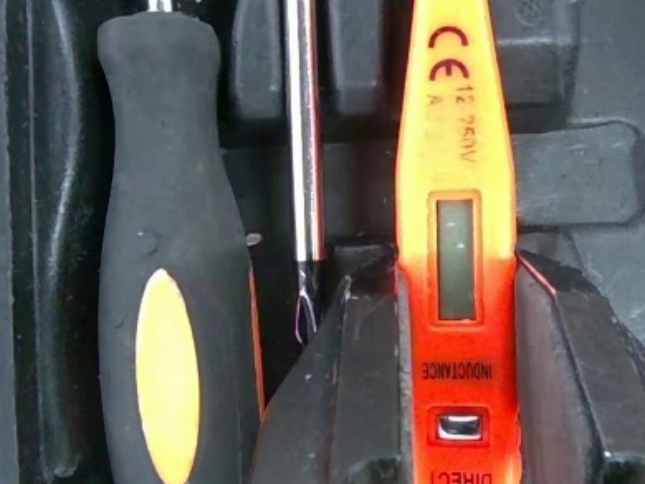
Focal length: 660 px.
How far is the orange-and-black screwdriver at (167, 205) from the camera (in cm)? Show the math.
True size: about 1.8 cm
Edges: (108, 211), (235, 200)
Size in pixels = sqrt((235 - 108)^2 + (211 - 200)^2) = 127 px
Depth = focal length * true size / size in pixels = 660 * 1.8 / 127 = 9.4 cm
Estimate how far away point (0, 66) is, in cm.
9.1
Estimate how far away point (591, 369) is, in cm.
6.7
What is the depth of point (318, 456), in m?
0.060
